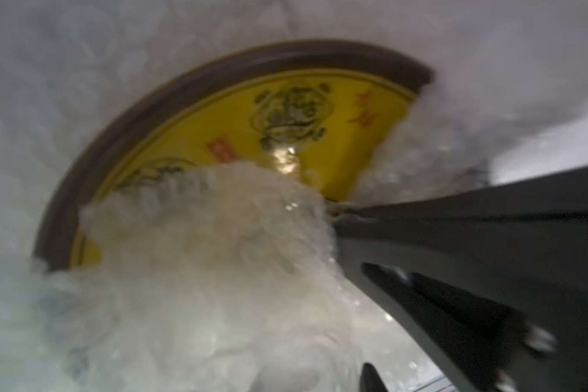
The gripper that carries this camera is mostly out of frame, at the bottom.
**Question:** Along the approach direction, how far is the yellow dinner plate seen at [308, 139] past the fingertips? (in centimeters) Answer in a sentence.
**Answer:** In the gripper's forward direction, the gap from the tips to the yellow dinner plate seen at [308, 139] measures 3.0 cm.

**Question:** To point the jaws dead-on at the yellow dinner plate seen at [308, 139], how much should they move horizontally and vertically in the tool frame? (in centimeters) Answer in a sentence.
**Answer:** The sideways and vertical offset from the gripper's axis to the yellow dinner plate seen at [308, 139] is 0.5 cm left and 6.7 cm up.

